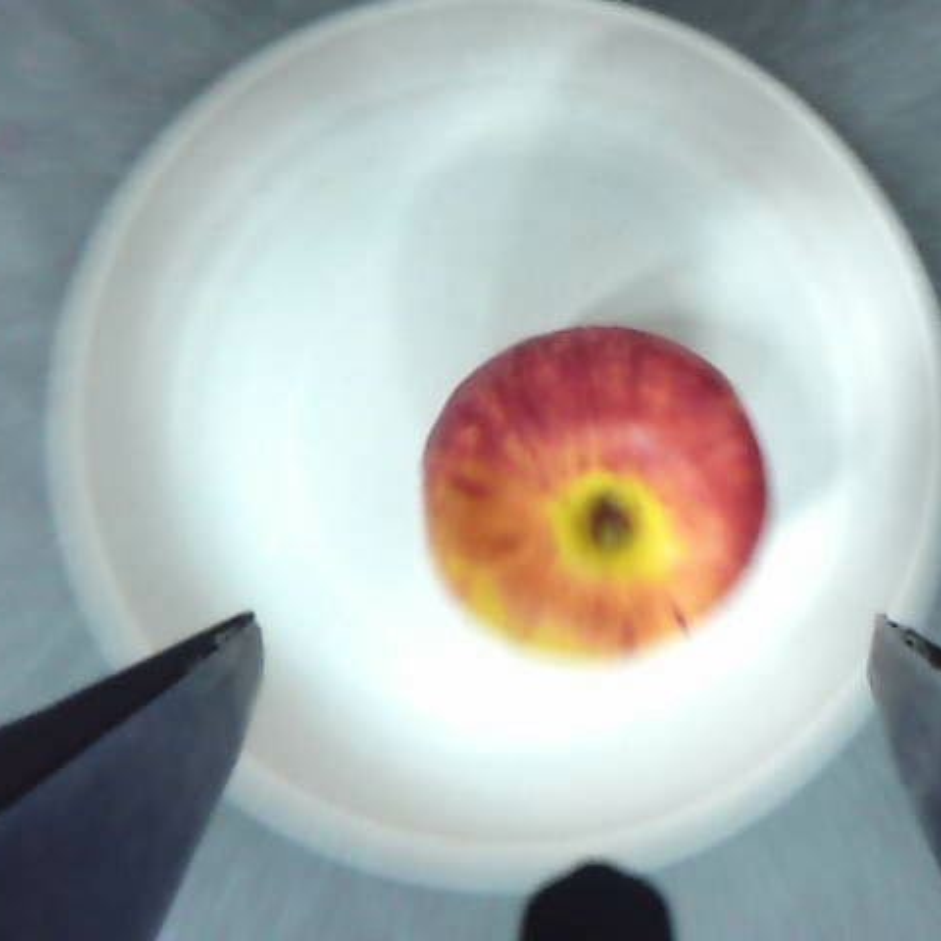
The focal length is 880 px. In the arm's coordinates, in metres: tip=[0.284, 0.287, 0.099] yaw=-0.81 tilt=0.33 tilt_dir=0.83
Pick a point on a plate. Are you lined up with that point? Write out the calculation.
Plate: pixel (428, 185)
Spot straight below the gripper: (587, 604)
Error right in the picture: about -0.040 m
Error up in the picture: about 0.089 m
Picture right, in the arm's axes = (cos(yaw), sin(yaw)) = (cos(-0.81), sin(-0.81)) = (0.689, -0.724)
Picture up, in the arm's axes = (-sin(yaw), cos(yaw)) = (0.724, 0.689)
Move = error right * picture right + error up * picture up = -0.040 * (0.689, -0.724) + 0.089 * (0.724, 0.689) = (0.037, 0.090) m
Goal = tip + move = (0.284, 0.287) + (0.037, 0.090) = (0.321, 0.377) m
Length of the move = sqrt(0.037^2 + 0.090^2) = 0.097 m
Lined up (within 0.02 m)? 0.097 >= 0.02, so no
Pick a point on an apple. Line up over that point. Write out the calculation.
Apple: pixel (594, 479)
Spot straight below the gripper: (587, 604)
Error right in the picture: about 0.001 m
Error up in the picture: about 0.023 m
Picture right, in the arm's axes = (cos(yaw), sin(yaw)) = (cos(-0.81), sin(-0.81)) = (0.689, -0.724)
Picture up, in the arm's axes = (-sin(yaw), cos(yaw)) = (0.724, 0.689)
Move = error right * picture right + error up * picture up = 0.001 * (0.689, -0.724) + 0.023 * (0.724, 0.689) = (0.017, 0.015) m
Goal = tip + move = (0.284, 0.287) + (0.017, 0.015) = (0.301, 0.302) m
Length of the move = sqrt(0.017^2 + 0.015^2) = 0.023 m
Lined up already (within 0.02 m)? 0.023 >= 0.02, so no
